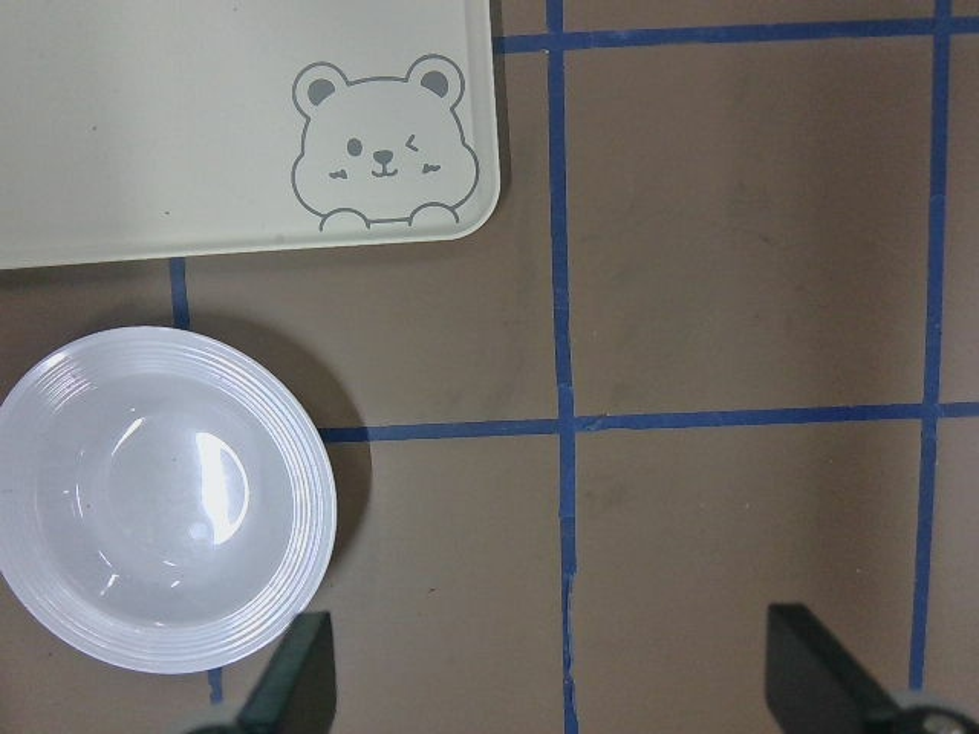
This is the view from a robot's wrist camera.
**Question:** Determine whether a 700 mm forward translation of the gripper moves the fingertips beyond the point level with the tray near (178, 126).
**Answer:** Yes.

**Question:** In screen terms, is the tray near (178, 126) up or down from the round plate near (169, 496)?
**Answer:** Up.

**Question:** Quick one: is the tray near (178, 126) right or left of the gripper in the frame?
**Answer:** Left.

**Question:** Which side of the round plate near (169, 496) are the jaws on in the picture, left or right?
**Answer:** Right.

